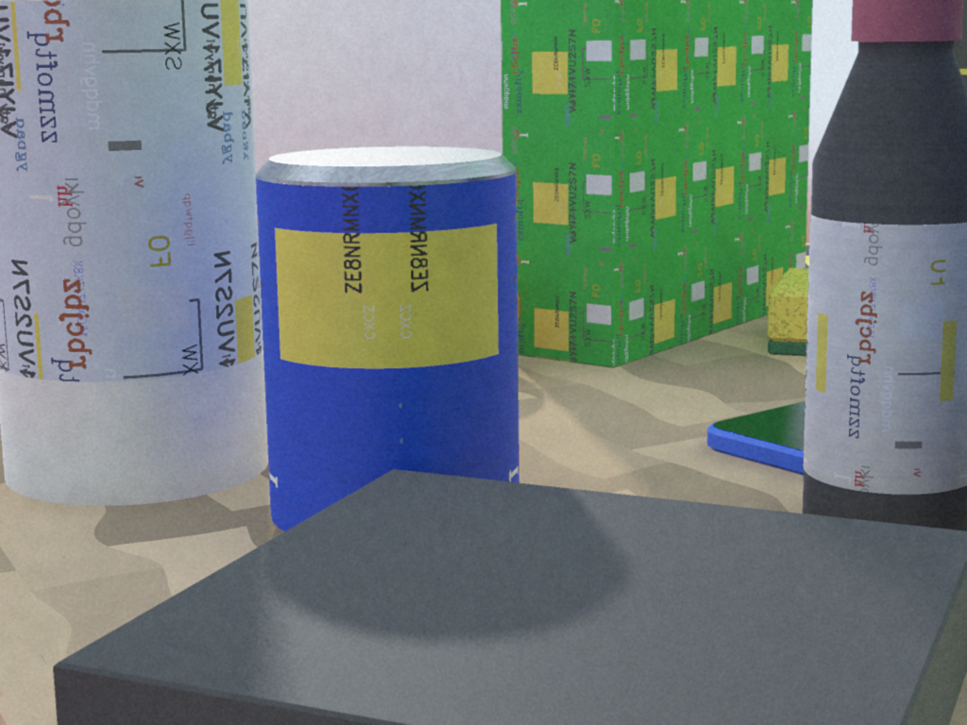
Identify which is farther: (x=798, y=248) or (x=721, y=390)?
(x=798, y=248)

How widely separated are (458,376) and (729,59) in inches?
14.05

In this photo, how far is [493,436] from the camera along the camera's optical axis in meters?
0.443

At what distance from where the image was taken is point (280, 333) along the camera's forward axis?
43.7cm

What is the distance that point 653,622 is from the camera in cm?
31.3

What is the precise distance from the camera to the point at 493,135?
4.662 metres

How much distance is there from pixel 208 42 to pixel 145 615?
0.725 ft

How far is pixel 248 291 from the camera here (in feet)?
1.683

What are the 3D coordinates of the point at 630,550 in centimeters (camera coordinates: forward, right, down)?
(35.6, 3.3, 4.3)

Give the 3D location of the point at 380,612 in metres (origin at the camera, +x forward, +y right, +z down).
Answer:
(0.321, -0.021, 0.051)

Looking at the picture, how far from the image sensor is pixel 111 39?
466 mm

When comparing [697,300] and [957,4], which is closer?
[957,4]

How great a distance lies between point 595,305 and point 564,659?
39.4 cm

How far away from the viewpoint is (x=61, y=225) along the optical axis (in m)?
0.478

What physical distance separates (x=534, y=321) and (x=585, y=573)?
14.38 inches

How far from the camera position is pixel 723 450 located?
0.542 m

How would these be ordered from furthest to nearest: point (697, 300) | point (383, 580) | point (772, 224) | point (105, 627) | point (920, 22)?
point (772, 224) → point (697, 300) → point (920, 22) → point (105, 627) → point (383, 580)
